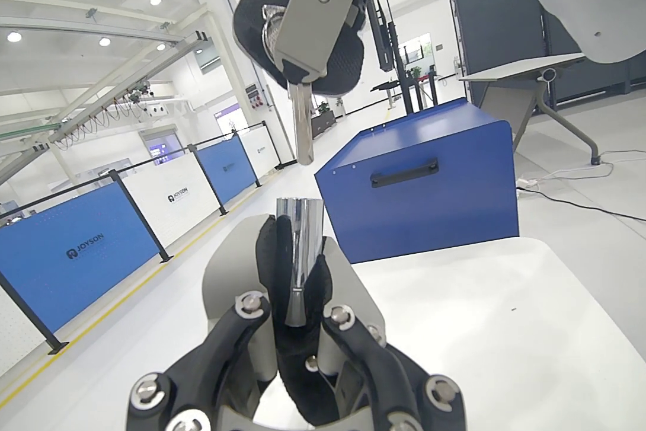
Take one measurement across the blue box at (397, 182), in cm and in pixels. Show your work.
Real span ≈ 40.5 cm
Edges: (321, 196), (513, 163)
Apparent span = sqrt((513 - 321)^2 + (196 - 163)^2) = 195 px
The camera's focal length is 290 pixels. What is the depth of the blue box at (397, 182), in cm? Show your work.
Depth = focal length * real span / apparent span = 290 * 40.5 / 195 = 60.2 cm
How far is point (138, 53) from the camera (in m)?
5.208
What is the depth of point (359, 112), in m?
7.860
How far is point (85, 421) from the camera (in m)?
1.426
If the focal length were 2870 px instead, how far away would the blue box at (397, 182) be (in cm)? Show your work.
Depth = focal length * real span / apparent span = 2870 * 40.5 / 195 = 596.1 cm
